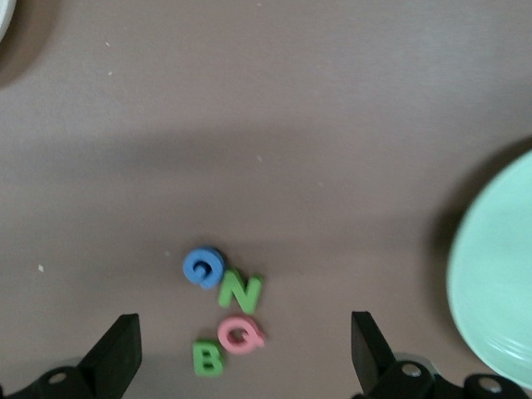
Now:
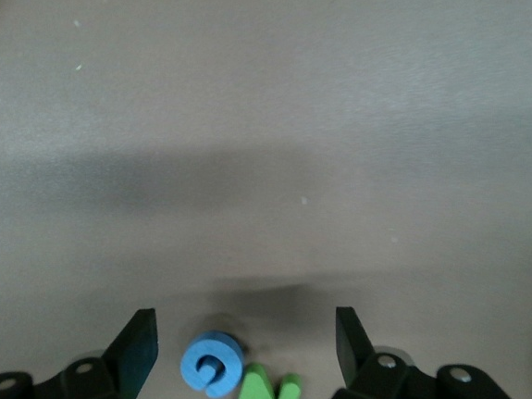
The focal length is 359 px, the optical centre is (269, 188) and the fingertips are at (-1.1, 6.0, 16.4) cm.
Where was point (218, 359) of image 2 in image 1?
[207, 264]
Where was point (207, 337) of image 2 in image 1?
[200, 249]
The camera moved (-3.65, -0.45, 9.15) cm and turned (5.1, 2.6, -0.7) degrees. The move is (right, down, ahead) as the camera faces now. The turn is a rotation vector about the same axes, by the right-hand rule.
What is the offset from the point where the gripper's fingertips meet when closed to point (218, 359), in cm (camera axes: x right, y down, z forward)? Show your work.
Same point in image 1: (207, 264)
Lens distortion: small
Without the rotation = (207, 264) rotated by (-5.1, -2.6, 0.7) degrees = (187, 298)
Parallax in y = 298 - 359 = -61 px
Pixels from centre = 298 - 188 = 110 px
Depth = (focal length * move down - pixels from centre * move ahead) / parallax = (359 * (-0.45) - 110 * 9.15) / (-61) = (-161.55 - 1006.5) / (-61) = -1168.05 / (-61) = 19.1 cm
Right of the camera = (x - centre x) * depth / focal length = (218 - 269) * 19.1 / 359 = -2.7 cm
Down from the camera = (y - centre y) * depth / focal length = (359 - 188) * 19.1 / 359 = 9.1 cm
Offset = (right, down, depth) - fingertips = (-2.7, 9.1, 19.1) - (-1.1, 6.0, 16.4) = (-1.6, 3.1, 2.7) cm
Is that point where the fingertips would close? no
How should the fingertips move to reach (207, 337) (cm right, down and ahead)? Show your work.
Same point in image 1: (200, 249)
Lens distortion: small
Without the rotation = (200, 249) rotated by (-5.1, -2.6, 0.7) degrees = (180, 282)
Parallax in y = 282 - 337 = -55 px
Pixels from centre = 282 - 188 = 94 px
Depth = (focal length * move down - pixels from centre * move ahead) / parallax = (359 * (-0.45) - 94 * 9.15) / (-55) = (-161.55 - 860.1) / (-55) = -1021.65 / (-55) = 18.6 cm
Right of the camera = (x - centre x) * depth / focal length = (207 - 269) * 18.6 / 359 = -3.2 cm
Down from the camera = (y - centre y) * depth / focal length = (337 - 188) * 18.6 / 359 = 7.7 cm
Offset = (right, down, depth) - fingertips = (-3.2, 7.7, 18.6) - (-1.1, 6.0, 16.4) = (-2.1, 1.7, 2.2) cm
Is that point where the fingertips would close? no
